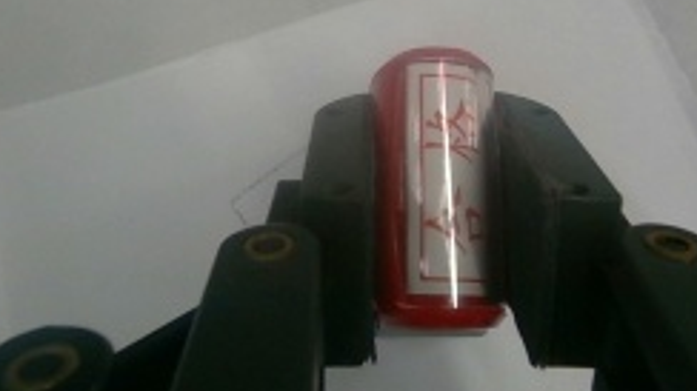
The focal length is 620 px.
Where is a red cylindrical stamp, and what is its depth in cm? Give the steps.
Position in the image: (432, 92)
Edges: (432, 49), (440, 326)
Size in the image = √((440 - 432)² + (326 - 49)²) = 277 px
True size ≈ 4.2 cm
Depth = focal length × true size / size in the image = 620 × 4.2 / 277 = 9.4 cm
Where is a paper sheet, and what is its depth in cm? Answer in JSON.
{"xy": [135, 166], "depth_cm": 13.2}
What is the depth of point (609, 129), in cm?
14.1
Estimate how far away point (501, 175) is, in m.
0.09
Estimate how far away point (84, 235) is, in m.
0.13
